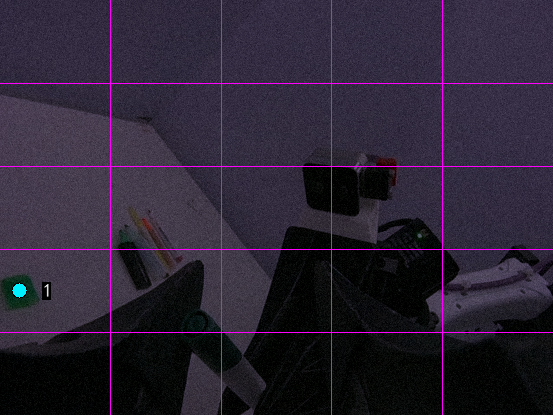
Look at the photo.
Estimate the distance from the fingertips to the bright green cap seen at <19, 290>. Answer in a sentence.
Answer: I estimate 32.2 cm.
